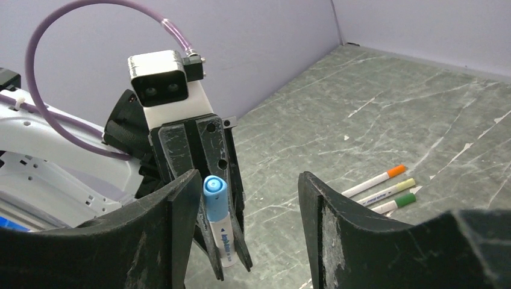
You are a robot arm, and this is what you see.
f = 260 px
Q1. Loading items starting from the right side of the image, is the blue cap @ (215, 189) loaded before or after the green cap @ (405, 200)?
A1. after

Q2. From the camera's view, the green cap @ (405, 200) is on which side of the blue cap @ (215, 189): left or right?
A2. right

